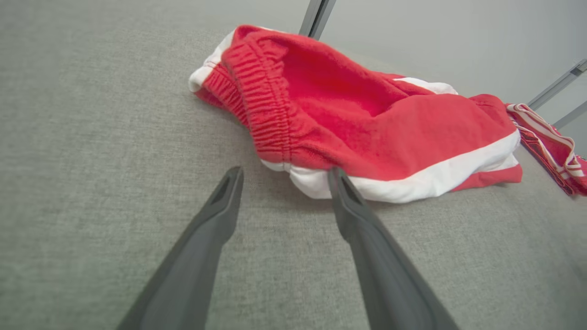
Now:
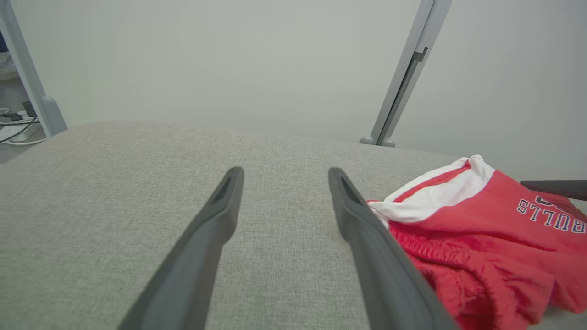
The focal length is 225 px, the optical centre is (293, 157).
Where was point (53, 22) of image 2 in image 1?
out of view
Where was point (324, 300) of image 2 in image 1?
[154, 129]
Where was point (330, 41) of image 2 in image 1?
out of view
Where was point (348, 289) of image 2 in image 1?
[188, 123]
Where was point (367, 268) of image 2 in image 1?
on the gripper
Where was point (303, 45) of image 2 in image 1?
out of view
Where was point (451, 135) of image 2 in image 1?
[376, 50]
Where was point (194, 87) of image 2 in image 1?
out of view
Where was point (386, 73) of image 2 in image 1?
out of view
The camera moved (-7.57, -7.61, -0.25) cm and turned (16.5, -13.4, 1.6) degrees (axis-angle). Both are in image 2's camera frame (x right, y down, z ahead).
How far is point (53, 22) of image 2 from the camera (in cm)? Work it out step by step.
In image 1: out of view, so can't triangulate
Estimated depth: about 52.7 cm
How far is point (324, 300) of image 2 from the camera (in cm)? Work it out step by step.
In image 1: (154, 129)
Lens distortion: small
Corrected for the turn = (154, 129) rotated by (-16.5, 13.4, -1.6) degrees = (218, 197)
Parallax in x = 218 - 324 = -106 px
Pixels from centre = 218 - 293 = -75 px
Depth = (focal length * move right - pixels from centre * move ahead) / parallax = (225 * (-7.57) - (-75) * (-0.25)) / (-106) = (-1703.25 - 18.75) / (-106) = -1722 / (-106) = 16.2 cm
